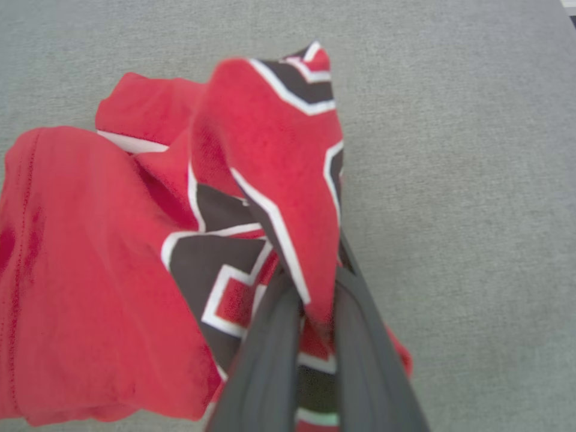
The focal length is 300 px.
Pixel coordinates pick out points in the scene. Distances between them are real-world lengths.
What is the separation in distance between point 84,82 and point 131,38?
0.153 feet

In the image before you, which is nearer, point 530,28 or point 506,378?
point 506,378

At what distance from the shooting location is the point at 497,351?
154 mm

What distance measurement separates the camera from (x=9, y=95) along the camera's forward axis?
0.220 m

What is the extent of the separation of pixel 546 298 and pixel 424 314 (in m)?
0.073

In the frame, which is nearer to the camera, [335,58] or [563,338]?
[563,338]

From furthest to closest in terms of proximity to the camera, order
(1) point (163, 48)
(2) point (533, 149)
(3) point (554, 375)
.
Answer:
(1) point (163, 48)
(2) point (533, 149)
(3) point (554, 375)

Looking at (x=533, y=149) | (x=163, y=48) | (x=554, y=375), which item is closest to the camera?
(x=554, y=375)

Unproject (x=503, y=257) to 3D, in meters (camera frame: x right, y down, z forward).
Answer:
(0.128, 0.025, 0.163)

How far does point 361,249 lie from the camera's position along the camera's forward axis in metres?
0.172

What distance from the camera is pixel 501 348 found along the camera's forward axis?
15.4 cm

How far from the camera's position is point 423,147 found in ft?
0.596

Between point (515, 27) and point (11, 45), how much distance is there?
0.392 metres

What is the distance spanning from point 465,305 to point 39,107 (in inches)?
12.13

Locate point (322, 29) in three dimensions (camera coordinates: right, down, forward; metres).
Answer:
(0.025, -0.136, 0.209)

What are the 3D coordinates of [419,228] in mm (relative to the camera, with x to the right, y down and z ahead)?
(79, 8, 171)

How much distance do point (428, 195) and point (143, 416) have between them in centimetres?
20.6

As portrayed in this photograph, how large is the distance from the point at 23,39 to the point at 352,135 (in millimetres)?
270

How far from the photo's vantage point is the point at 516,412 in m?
0.147

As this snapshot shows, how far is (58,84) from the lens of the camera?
0.709 ft

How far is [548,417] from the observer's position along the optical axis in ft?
0.465

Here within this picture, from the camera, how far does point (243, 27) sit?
0.704 feet

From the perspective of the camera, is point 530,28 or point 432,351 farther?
point 530,28
